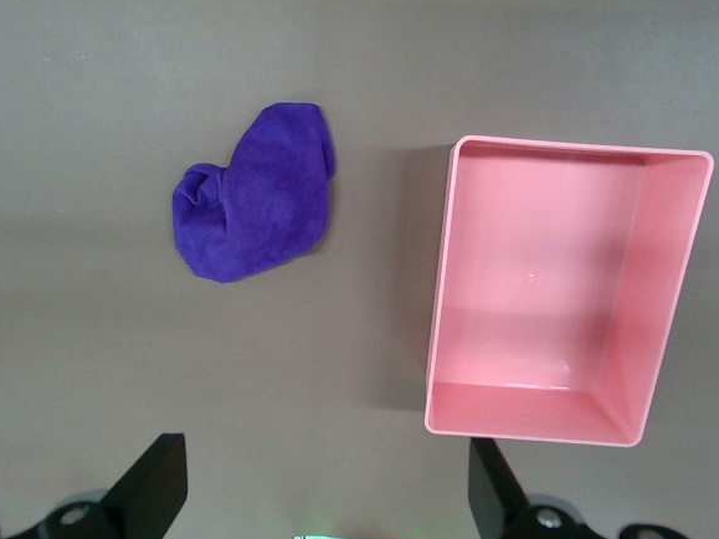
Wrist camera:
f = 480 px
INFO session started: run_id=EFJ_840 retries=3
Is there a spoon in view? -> No, there isn't.
Distance of the surface at [465, 326] from camera < 30 centimeters? Return a boolean. -> false
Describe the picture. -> Two dark gripper fingers reach in from the bottom edge over a plain grey surface with a crumpled purple cloth on the left and an empty pink bin on the right.
Which one is deeper in the image, the surface at [532, 193] or the surface at [88, 350]? Use a full sentence. -> In this photo, of the surface at [88, 350] and the surface at [532, 193], the more distant one is the surface at [88, 350].
Need depth of the cloth at [260, 196] from the camera. Use a full sentence. -> The range from the camera to the cloth at [260, 196] is 54.4 centimeters.
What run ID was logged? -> The logged run ID is EFJ_840.
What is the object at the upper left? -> A crumpled purple cloth.
